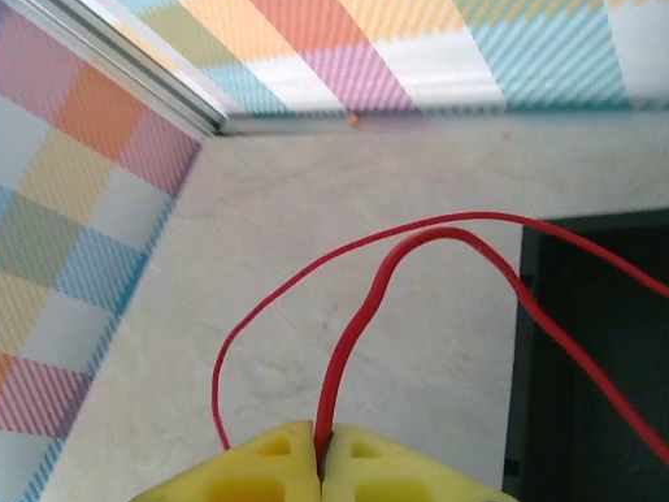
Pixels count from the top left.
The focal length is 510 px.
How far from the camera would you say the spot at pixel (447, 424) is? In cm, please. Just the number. 33.5
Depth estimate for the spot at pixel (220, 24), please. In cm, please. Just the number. 48.2
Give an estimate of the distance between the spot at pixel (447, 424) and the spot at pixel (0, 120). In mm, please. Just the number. 545
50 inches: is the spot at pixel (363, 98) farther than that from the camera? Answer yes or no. no
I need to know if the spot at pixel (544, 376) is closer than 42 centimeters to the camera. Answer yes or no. yes
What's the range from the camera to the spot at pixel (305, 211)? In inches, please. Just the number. 19.7
